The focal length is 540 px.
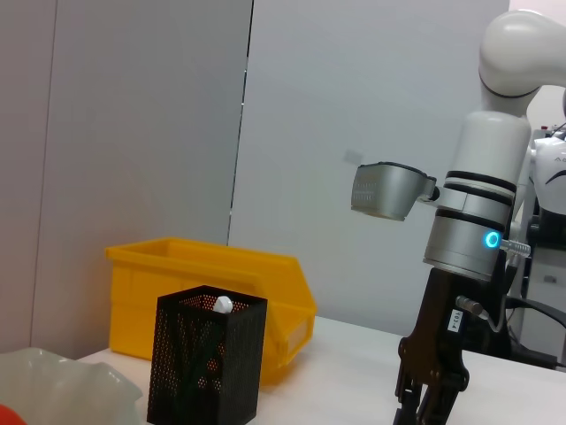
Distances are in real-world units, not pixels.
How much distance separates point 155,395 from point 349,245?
19.19 inches

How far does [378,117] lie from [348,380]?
1.403ft

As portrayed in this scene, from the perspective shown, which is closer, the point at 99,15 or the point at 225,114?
the point at 99,15

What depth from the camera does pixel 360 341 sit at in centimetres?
76.1

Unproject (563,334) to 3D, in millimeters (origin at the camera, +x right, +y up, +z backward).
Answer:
(1207, -506, -2290)

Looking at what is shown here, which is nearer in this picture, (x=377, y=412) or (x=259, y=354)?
(x=259, y=354)

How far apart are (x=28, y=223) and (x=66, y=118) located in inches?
4.64

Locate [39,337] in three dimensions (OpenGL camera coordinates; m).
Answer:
(-0.253, -0.132, -0.580)

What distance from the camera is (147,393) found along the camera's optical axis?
1.709ft

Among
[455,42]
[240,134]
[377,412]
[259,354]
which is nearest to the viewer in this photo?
[259,354]

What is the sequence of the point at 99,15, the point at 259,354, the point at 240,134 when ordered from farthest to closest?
the point at 240,134 → the point at 99,15 → the point at 259,354

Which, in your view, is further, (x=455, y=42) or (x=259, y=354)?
(x=455, y=42)

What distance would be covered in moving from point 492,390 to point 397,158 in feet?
1.221

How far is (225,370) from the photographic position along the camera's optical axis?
0.437m

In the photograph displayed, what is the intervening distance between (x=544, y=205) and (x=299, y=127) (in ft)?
5.457

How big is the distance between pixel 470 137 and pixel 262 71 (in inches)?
20.45

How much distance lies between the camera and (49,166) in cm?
56.2

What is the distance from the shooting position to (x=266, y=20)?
2.927 feet

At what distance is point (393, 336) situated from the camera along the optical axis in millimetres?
795

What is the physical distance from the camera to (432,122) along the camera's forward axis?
32.84 inches

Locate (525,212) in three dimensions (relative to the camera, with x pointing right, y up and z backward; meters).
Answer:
(1.057, 0.009, -2.311)

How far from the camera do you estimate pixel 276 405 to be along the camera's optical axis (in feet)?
1.721

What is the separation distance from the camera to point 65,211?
589 millimetres
